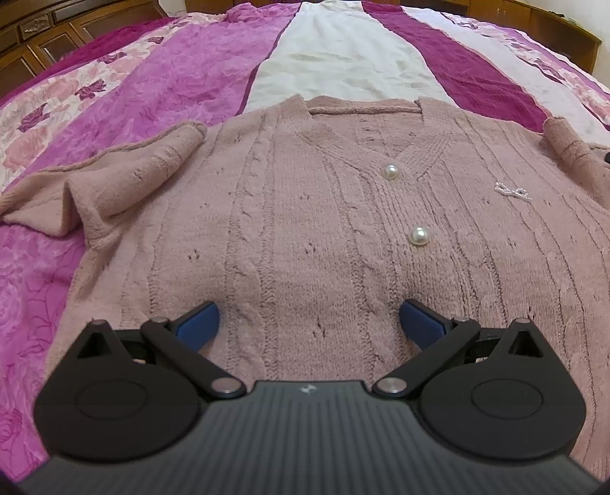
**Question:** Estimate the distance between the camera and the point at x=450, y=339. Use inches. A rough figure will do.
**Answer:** 3 inches

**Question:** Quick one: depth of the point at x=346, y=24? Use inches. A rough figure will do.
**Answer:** 25 inches

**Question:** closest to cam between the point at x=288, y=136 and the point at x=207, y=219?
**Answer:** the point at x=207, y=219

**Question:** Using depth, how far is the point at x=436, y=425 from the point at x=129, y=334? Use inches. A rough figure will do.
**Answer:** 4 inches

